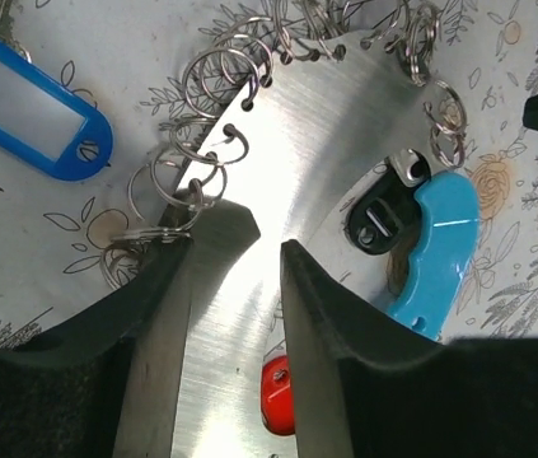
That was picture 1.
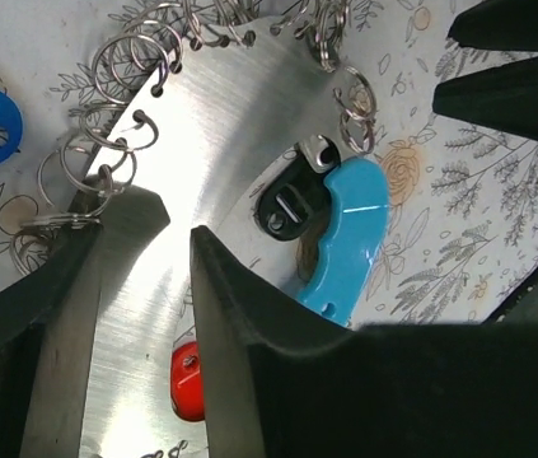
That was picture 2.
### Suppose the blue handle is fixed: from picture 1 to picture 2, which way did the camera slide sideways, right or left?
right

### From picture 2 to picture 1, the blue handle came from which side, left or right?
left

